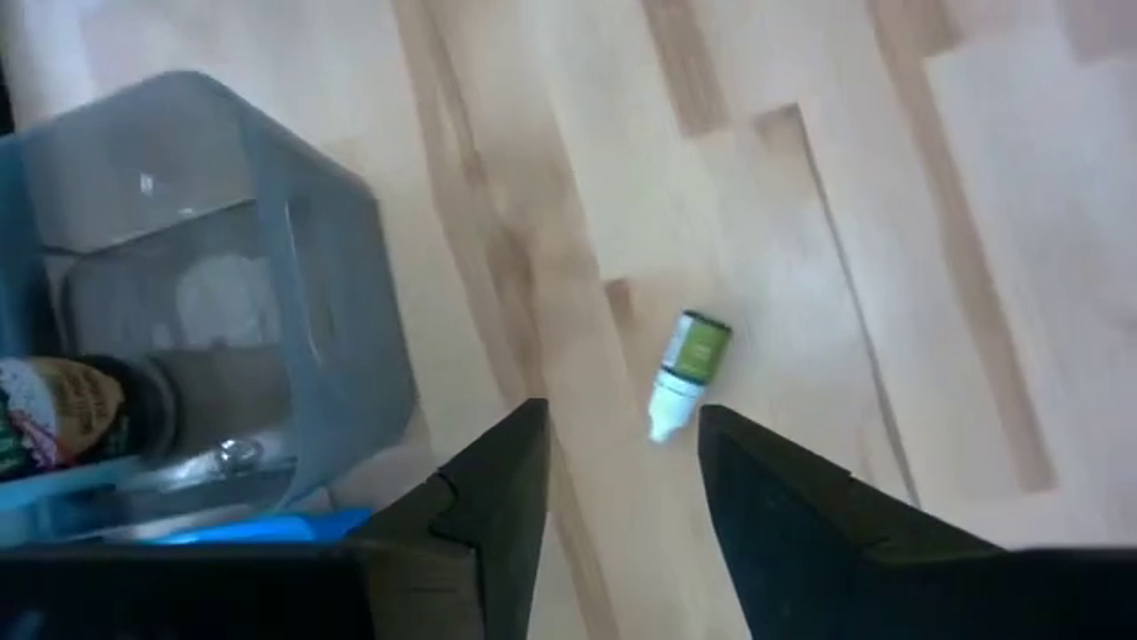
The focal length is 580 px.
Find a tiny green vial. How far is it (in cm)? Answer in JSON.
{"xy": [697, 347], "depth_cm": 20.1}
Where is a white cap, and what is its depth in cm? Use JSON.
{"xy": [677, 393], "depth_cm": 20.4}
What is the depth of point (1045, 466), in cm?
19.3
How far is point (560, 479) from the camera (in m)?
0.230
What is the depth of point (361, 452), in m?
0.202
